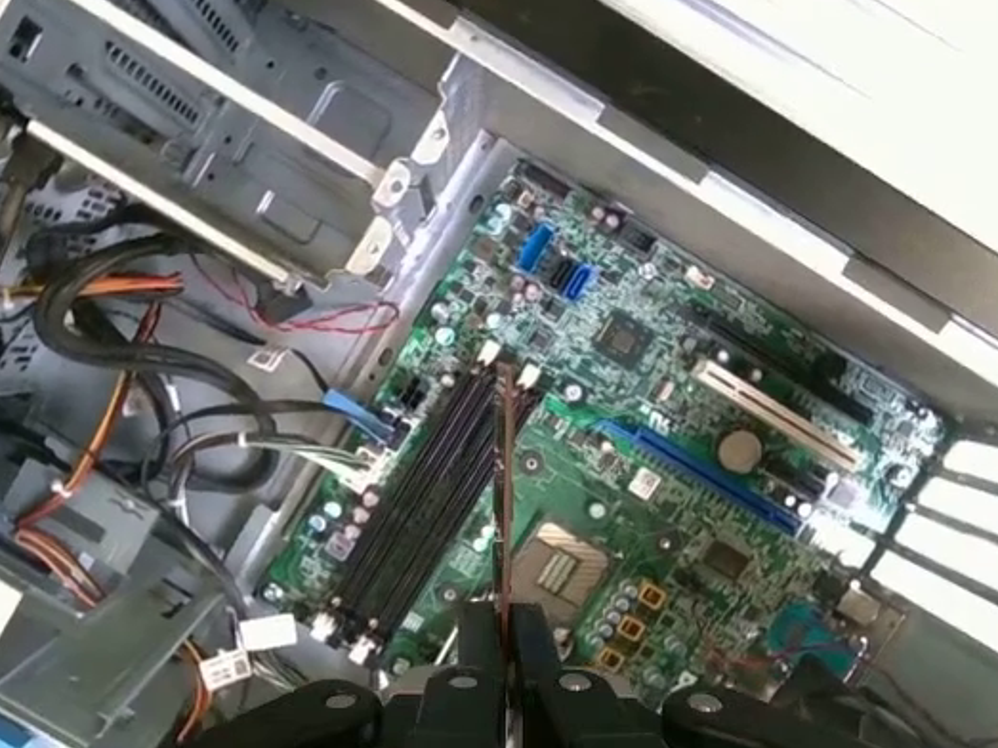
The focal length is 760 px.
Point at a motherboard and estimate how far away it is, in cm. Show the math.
Location: (695, 430)
Edge pixels: (389, 374), (840, 646)
Apparent size = √((840 - 389)² + (646 - 374)²) = 527 px
True size ≈ 24.6 cm
Distance from the camera = focal length · true size / apparent size = 760 · 24.6 / 527 = 35.5 cm
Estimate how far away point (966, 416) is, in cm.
34.7
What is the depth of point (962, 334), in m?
0.201
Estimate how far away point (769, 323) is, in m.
0.353
